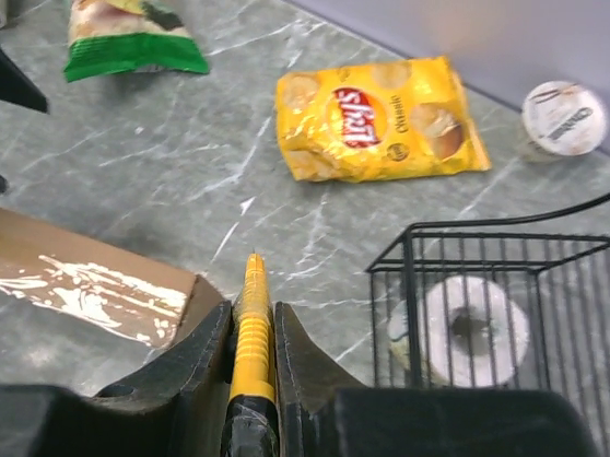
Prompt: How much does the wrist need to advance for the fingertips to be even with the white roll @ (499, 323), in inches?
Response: approx. 4.8 inches

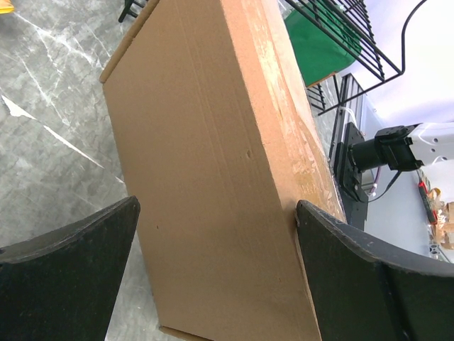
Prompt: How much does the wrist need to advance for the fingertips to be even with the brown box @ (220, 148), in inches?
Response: approx. 1.5 inches

